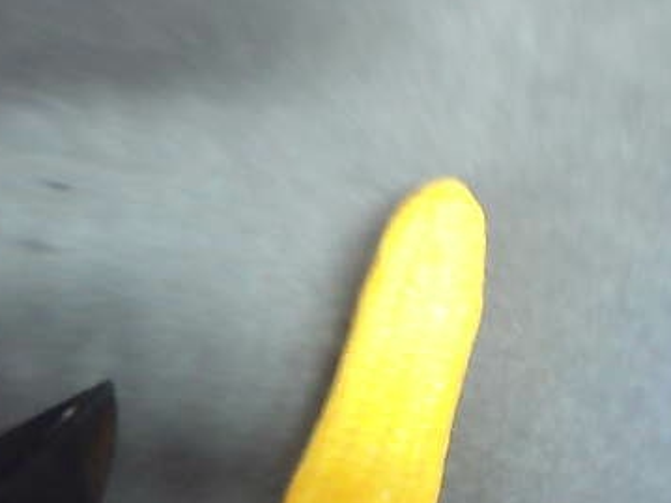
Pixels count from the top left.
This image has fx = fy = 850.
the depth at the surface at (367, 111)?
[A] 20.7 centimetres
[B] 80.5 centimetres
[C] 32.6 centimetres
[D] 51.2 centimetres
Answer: C
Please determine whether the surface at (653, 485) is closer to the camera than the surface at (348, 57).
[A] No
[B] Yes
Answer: B
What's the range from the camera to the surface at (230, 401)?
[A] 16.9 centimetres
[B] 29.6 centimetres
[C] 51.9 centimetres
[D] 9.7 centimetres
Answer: B
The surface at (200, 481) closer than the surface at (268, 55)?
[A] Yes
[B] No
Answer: A
